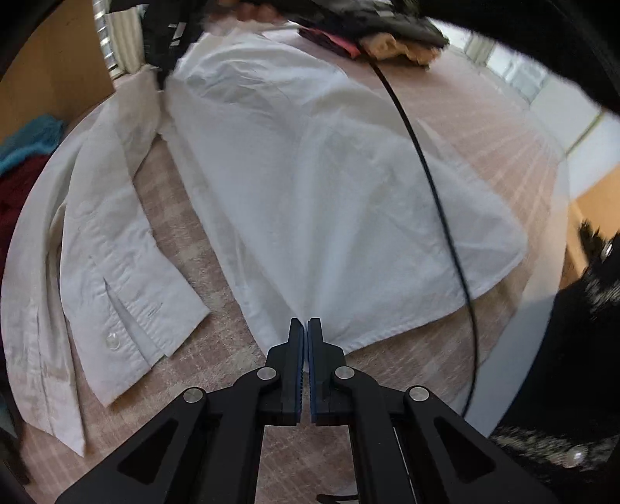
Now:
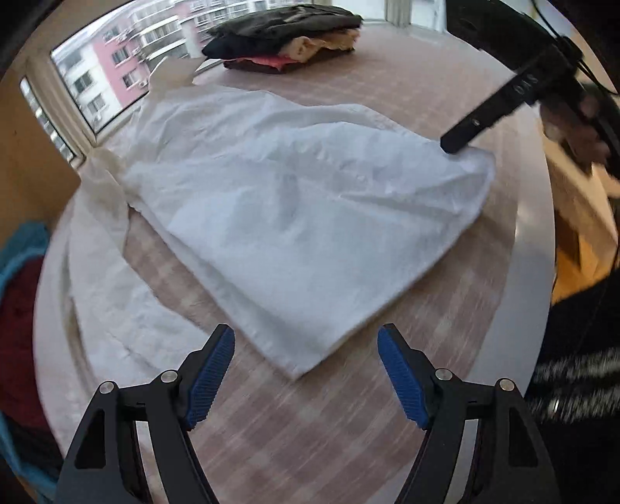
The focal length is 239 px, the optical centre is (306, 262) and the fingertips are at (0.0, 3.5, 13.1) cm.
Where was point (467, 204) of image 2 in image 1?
[481, 278]
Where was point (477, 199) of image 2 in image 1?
[493, 278]
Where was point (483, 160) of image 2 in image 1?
[517, 243]
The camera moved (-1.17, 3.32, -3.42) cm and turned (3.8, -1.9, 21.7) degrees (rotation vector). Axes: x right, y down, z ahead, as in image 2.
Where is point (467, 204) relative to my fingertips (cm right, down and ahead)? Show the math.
Same point in image 1: (481, 278)
Lens distortion: too large to triangulate
Depth by eye ≈ 16.6 cm
Right of the camera ≈ 13.7 cm
Down from the camera ≈ -4.9 cm
From the fingertips = (right, down, depth) - fingertips = (13.7, -4.9, 16.6) - (0.0, 3.5, 13.1) = (13.7, -8.4, 3.5) cm
Between the fingers? no
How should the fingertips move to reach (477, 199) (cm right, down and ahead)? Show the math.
Same point in image 1: (493, 278)
Lens distortion: too large to triangulate
Depth by eye ≈ 16.4 cm
Right of the camera ≈ 14.8 cm
Down from the camera ≈ -5.5 cm
From the fingertips = (right, down, depth) - fingertips = (14.8, -5.5, 16.4) - (0.0, 3.5, 13.1) = (14.8, -9.0, 3.3) cm
Between the fingers? no
